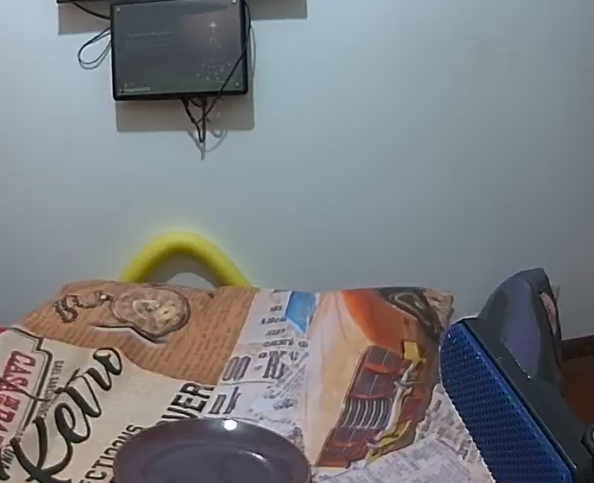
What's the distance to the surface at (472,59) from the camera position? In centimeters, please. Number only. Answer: 151.3
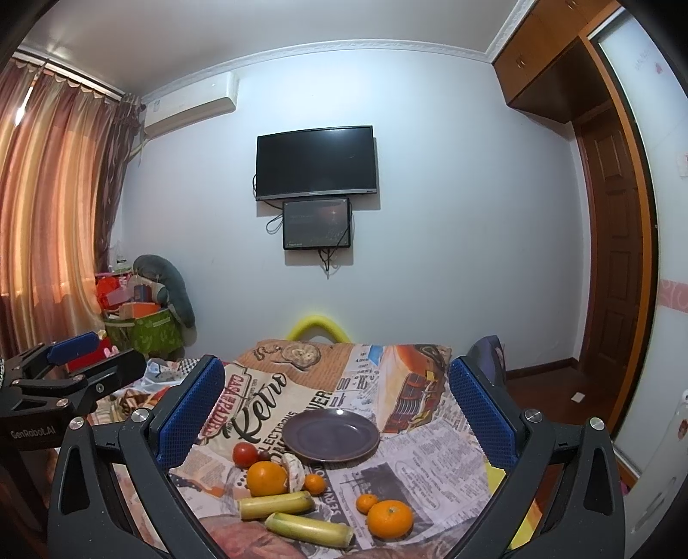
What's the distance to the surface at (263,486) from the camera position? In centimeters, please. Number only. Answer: 29.6
